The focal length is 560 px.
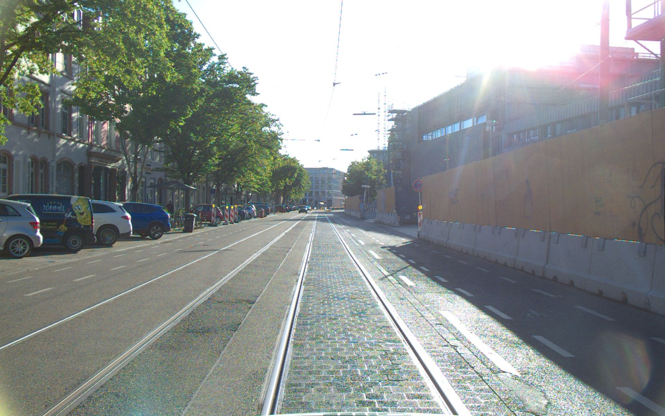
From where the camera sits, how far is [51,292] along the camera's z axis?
9.95m

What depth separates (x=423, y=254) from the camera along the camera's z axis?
18542 mm

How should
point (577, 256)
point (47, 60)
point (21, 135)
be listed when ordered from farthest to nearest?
point (21, 135) → point (47, 60) → point (577, 256)

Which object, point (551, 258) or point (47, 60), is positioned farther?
point (47, 60)

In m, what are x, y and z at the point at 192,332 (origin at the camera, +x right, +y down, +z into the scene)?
(-1.76, 1.47, 6.74)

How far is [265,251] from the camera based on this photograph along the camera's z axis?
18246 mm

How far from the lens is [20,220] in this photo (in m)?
16.0

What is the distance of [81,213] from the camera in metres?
18.8

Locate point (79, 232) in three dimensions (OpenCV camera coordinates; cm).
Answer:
(-878, 88, 1898)

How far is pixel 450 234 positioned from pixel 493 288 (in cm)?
1188

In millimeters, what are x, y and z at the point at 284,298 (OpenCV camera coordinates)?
(-875, 1480, 9235)

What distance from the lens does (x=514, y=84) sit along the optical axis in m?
71.6

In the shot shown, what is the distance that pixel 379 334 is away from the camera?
6720 millimetres

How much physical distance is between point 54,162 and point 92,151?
503 centimetres

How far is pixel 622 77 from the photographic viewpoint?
250 ft

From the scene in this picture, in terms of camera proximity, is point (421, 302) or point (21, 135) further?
point (21, 135)

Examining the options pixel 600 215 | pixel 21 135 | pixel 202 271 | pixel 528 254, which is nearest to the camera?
pixel 600 215

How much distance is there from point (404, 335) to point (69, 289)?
6.59 meters

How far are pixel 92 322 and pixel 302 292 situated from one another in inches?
154

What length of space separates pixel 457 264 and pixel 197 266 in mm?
6918

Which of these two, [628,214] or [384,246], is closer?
[628,214]

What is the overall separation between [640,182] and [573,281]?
288 centimetres

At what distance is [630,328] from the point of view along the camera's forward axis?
736cm
